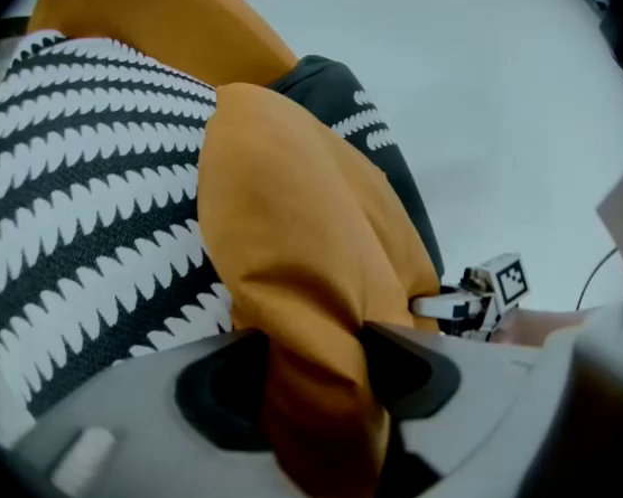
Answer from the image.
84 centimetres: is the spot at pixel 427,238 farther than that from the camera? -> no
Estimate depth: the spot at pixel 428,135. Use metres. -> 0.374 metres
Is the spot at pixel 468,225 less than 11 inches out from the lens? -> no
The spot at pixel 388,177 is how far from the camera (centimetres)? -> 39.4 centimetres
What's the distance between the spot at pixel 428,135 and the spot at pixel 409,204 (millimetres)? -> 224 millimetres
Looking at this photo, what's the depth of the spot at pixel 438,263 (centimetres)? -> 44.2 centimetres
